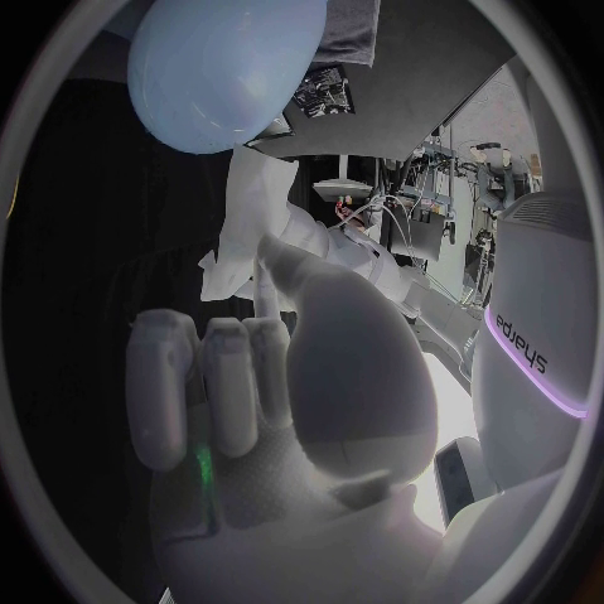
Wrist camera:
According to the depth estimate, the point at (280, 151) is 22.7 inches from the camera.
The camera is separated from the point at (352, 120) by 13.7 inches.
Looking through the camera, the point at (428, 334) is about 99.2 inches away.
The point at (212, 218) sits 29.7 inches from the camera.
